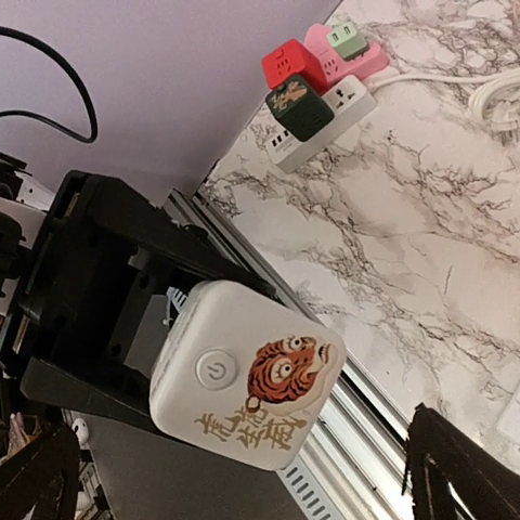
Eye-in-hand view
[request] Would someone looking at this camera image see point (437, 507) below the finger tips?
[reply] yes
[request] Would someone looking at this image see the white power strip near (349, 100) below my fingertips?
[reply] no
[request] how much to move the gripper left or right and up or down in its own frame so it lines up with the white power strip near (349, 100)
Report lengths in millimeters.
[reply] 145 millimeters to the right, 78 millimeters up
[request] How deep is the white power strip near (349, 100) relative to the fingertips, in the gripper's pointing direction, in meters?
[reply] 0.404 meters
